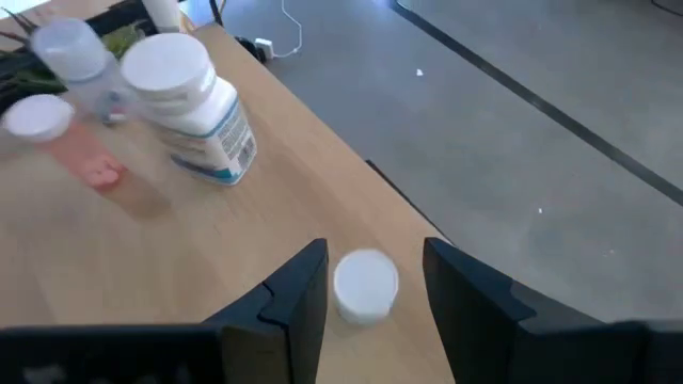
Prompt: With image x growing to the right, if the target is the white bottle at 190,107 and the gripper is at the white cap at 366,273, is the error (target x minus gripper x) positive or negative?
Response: negative

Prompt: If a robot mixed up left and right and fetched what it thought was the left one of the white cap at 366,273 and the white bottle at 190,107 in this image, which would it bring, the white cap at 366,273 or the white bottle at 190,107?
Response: the white cap

